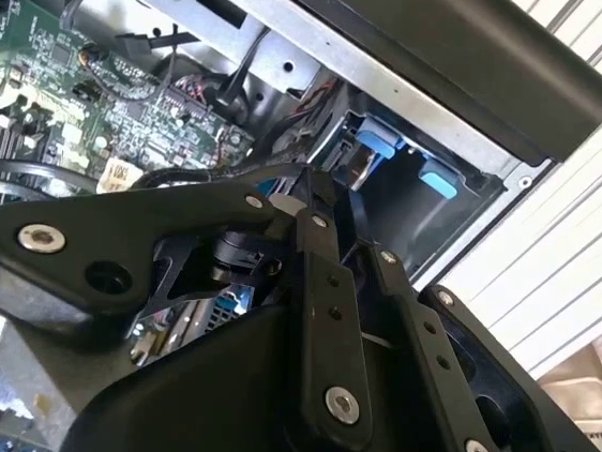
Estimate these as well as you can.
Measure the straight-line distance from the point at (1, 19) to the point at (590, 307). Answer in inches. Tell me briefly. distance from the point at (1, 19) to the point at (590, 307) is roughly 21.1 in
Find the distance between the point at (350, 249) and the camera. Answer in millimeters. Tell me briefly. From where the picture was taken, the point at (350, 249) is about 137 mm away.
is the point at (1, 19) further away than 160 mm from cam yes
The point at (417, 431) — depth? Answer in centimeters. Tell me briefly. The range from the camera to the point at (417, 431) is 7.2 cm.
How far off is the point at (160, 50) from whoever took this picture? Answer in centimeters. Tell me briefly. The point at (160, 50) appears at a camera distance of 29.5 cm.
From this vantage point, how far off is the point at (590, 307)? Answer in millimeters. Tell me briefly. The estimated depth of the point at (590, 307) from the camera is 394 mm.
